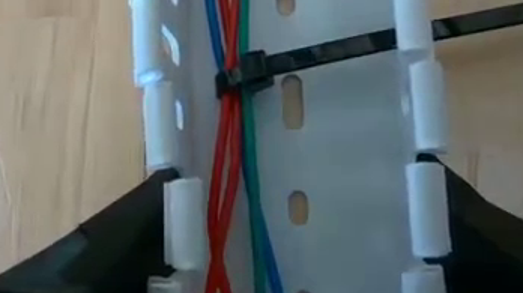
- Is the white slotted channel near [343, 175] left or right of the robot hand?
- Easy: right.
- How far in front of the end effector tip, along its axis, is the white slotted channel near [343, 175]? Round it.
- Looks like 1 centimeter.
